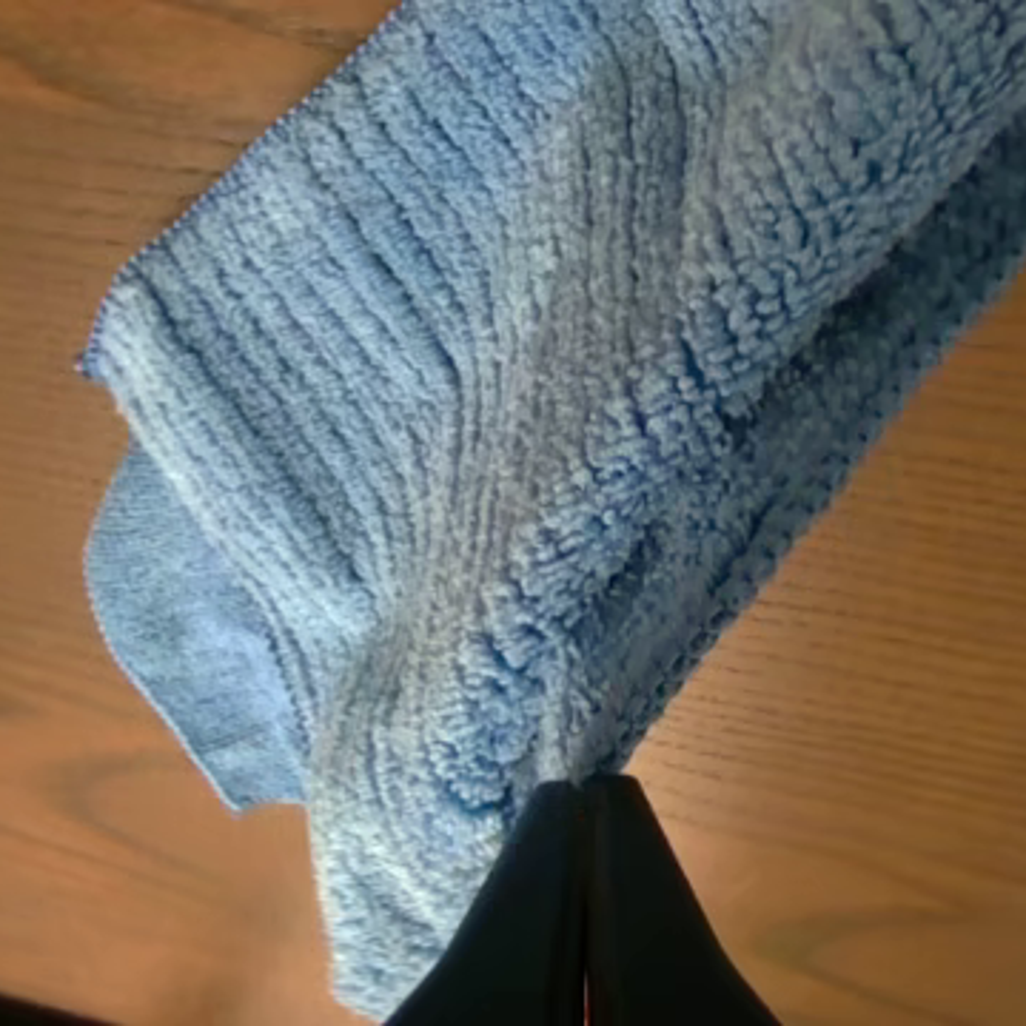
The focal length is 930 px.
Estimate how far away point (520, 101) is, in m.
0.149
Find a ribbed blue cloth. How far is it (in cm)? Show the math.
Position in the image: (511, 354)
Endpoints: (292, 115), (806, 522)
Apparent size = √((806 − 292)² + (522 − 115)²) = 656 px
Actual size ≈ 11.3 cm
Depth = focal length × actual size ÷ apparent size = 930 × 11.3 ÷ 656 = 16.0 cm
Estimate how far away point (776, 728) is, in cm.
22.1
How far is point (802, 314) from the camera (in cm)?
12.7
